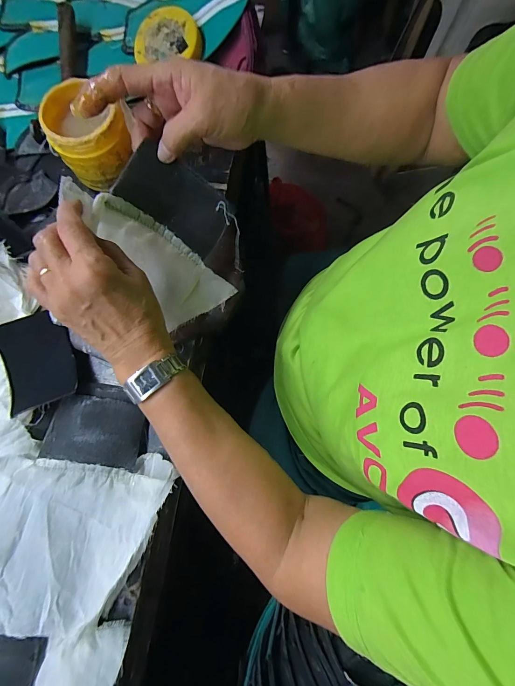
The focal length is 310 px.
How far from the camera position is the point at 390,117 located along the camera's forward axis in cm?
29.9

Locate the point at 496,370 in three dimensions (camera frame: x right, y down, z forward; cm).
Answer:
(13.4, 1.5, 17.2)

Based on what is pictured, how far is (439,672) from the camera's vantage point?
0.506 feet

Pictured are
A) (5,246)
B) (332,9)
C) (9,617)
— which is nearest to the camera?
(9,617)

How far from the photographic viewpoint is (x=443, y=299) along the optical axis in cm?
20.9

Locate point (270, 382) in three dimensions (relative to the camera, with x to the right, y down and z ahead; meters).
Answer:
(0.021, 0.062, 0.478)

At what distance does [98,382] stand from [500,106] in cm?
45.1

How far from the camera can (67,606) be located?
0.980ft

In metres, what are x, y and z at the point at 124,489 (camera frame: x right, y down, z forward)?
(-0.141, 0.156, 0.327)

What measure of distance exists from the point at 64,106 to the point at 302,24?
1.244m

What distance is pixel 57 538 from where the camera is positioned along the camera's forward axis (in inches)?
12.06

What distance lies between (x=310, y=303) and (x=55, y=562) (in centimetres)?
37.1

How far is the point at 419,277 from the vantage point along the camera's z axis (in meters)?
0.216

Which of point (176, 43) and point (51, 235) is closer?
point (51, 235)

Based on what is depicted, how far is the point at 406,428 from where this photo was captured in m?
0.201

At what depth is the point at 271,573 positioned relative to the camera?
0.759 feet

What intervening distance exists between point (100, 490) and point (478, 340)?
14.40 inches

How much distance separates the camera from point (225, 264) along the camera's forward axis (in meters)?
0.376

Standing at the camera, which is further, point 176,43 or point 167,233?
point 176,43

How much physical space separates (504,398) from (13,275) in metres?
0.477

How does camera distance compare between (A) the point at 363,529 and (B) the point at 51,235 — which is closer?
(A) the point at 363,529

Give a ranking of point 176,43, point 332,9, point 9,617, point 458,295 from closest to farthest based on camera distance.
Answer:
1. point 458,295
2. point 9,617
3. point 176,43
4. point 332,9

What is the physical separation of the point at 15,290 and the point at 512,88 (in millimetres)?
494
